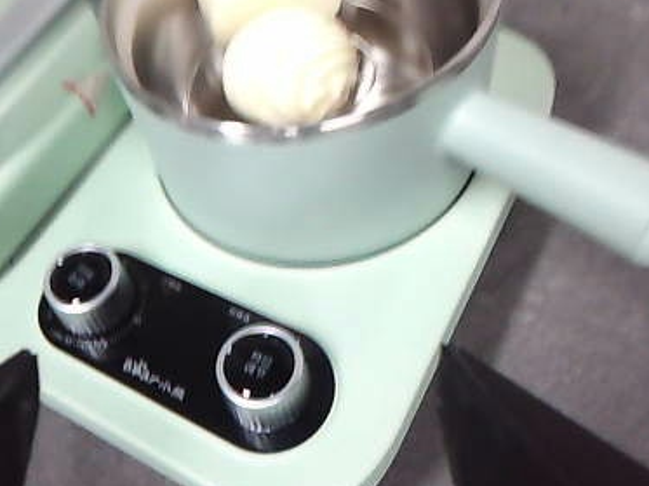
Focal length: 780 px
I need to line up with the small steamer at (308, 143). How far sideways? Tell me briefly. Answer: 2.4 centimetres to the right.
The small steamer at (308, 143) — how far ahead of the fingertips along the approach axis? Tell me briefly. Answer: Roughly 14.8 centimetres.
